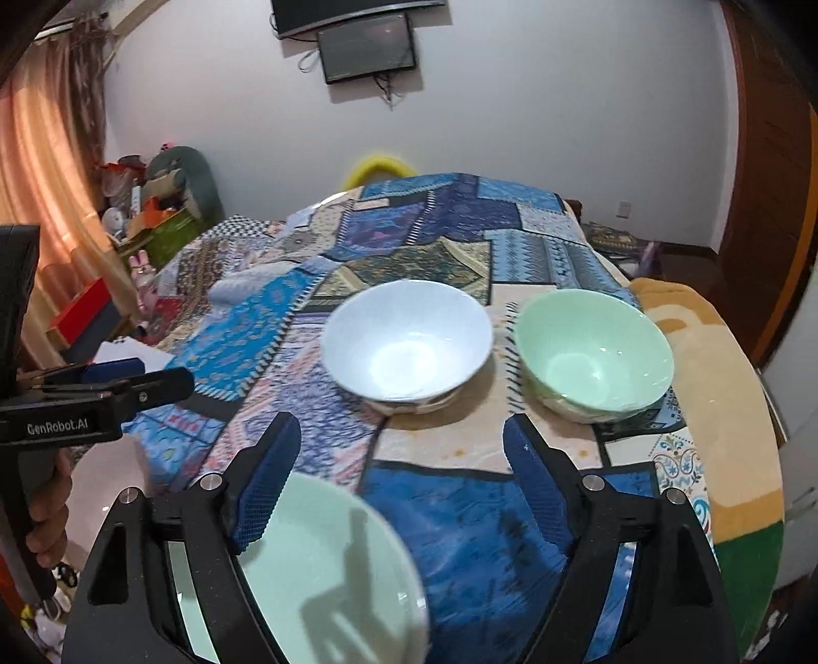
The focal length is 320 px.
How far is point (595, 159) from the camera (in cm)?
113.4
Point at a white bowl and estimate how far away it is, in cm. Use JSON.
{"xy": [406, 347], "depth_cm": 30.6}
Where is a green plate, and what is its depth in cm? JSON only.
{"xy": [326, 562], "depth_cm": 15.2}
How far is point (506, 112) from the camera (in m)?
1.066
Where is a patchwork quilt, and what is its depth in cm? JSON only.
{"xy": [450, 230], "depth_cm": 51.0}
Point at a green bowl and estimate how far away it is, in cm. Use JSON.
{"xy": [593, 350], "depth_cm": 25.6}
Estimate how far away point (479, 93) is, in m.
1.024
